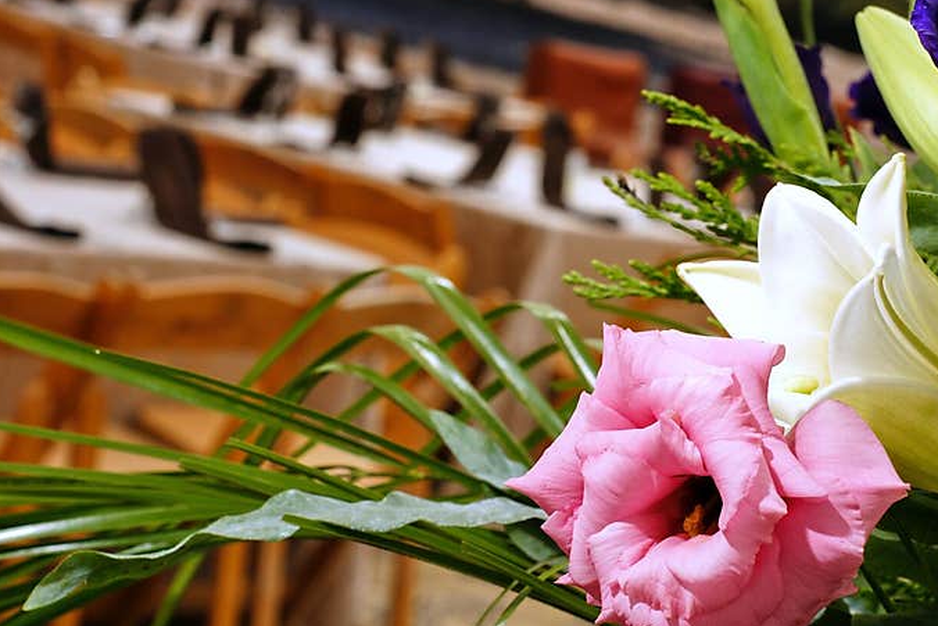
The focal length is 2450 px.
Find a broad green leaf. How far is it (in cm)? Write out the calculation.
Position in the image: (275, 529)
Edges: (29, 596), (541, 512)
Span in pixels = √((541 − 29)² + (596 − 512)²) = 519 px
Real span ≈ 12.6 cm
Depth = focal length × real span / span in pixels = 2450 × 12.6 / 519 = 59.5 cm
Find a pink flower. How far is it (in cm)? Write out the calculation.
Position in the image: (706, 504)
Edges: (598, 374), (806, 623)
Span in pixels = √((806 − 598)² + (623 − 374)²) = 324 px
Real span ≈ 7.0 cm
Depth = focal length × real span / span in pixels = 2450 × 7.0 / 324 = 52.9 cm
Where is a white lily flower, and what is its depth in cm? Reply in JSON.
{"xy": [884, 347], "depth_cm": 55.4}
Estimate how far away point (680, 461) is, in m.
0.529
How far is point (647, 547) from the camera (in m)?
0.532
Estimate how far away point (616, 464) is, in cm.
53.1
